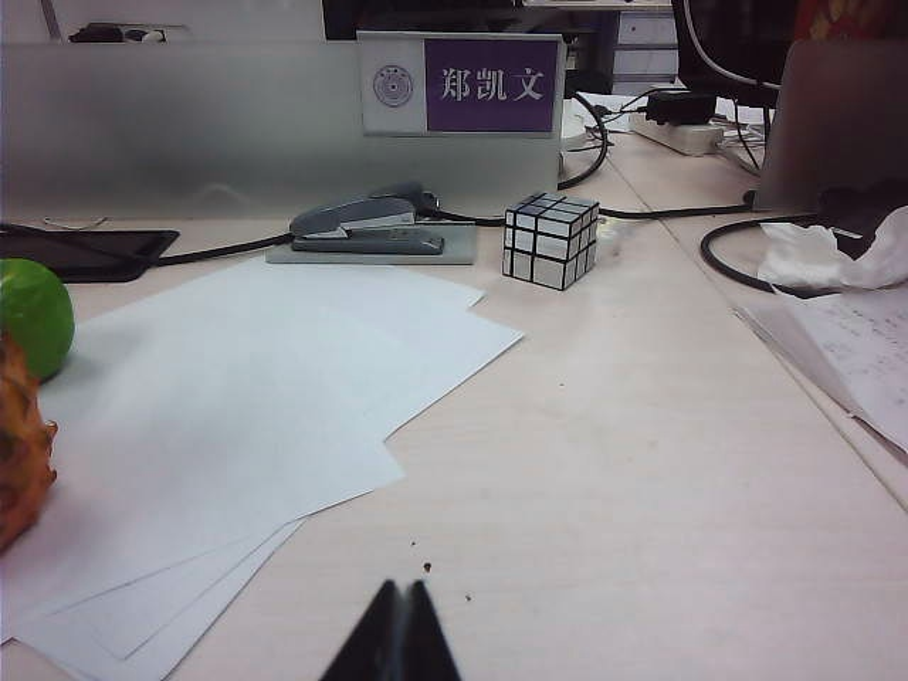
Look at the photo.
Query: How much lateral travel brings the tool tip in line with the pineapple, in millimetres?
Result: left by 186
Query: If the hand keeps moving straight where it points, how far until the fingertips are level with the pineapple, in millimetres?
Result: 146
